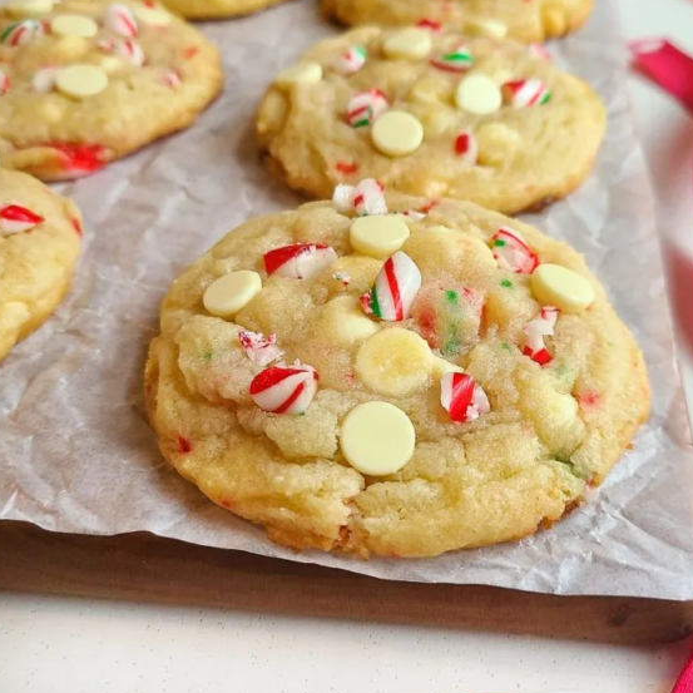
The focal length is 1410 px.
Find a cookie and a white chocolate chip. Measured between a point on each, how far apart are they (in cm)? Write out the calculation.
Cookie: pixel (394, 377), depth ≈ 22.2 cm
White chocolate chip: pixel (377, 439), depth ≈ 21.6 cm
Gap in the image plane ≈ 0.9 cm
Depth gap = 22.2 - 21.6 = 0.6 cm
Straight-line distance = sqrt(gap in the image plane^2 + depth gap^2) = sqrt(0.9^2 + 0.6^2) = 1.1 cm
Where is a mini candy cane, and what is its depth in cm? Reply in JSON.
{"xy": [298, 260], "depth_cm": 24.0}
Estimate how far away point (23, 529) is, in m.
0.213
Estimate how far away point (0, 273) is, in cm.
24.4
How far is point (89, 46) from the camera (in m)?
0.302
